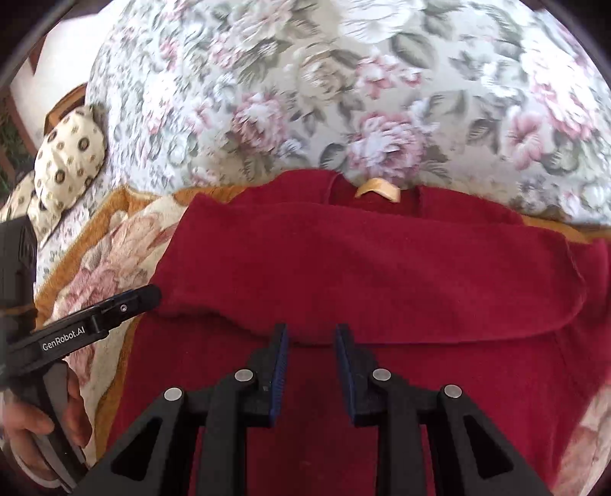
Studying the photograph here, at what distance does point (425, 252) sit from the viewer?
154 millimetres

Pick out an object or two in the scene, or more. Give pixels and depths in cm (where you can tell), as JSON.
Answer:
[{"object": "floral bedspread", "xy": [306, 76], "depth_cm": 18.9}, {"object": "red garment", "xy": [362, 267], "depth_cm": 15.6}, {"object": "tan label", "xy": [377, 188], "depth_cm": 21.4}, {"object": "spotted pillow", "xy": [68, 160]}]

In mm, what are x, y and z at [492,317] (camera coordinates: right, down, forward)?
(117, 30, 113)

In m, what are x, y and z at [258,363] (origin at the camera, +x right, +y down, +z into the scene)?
(-0.019, 0.036, 0.086)

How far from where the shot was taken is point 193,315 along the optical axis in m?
0.17

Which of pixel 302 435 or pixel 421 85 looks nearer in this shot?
pixel 302 435

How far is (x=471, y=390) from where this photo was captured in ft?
0.31

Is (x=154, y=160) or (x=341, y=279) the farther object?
(x=154, y=160)

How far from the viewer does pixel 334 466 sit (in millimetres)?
90

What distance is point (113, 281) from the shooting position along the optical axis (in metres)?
0.25

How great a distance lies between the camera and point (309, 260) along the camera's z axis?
0.17 meters

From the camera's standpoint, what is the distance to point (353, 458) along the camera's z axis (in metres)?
0.09

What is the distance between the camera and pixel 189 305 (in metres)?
0.16

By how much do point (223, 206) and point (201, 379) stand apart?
17.0 centimetres

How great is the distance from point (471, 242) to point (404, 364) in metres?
0.11

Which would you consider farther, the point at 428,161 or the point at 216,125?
the point at 216,125

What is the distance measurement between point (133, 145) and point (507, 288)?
2.055 feet

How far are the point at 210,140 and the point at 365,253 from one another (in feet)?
0.91
